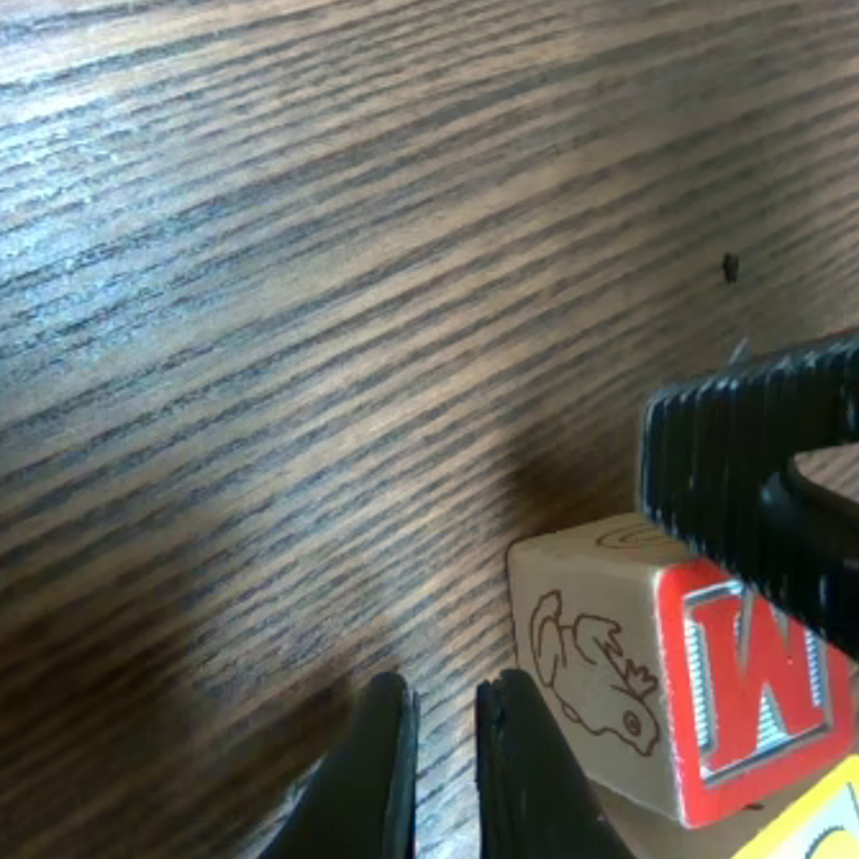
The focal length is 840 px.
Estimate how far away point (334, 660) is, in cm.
10.6
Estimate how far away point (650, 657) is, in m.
0.097
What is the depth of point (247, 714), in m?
0.100
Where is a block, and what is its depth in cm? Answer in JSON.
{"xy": [693, 685], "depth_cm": 9.6}
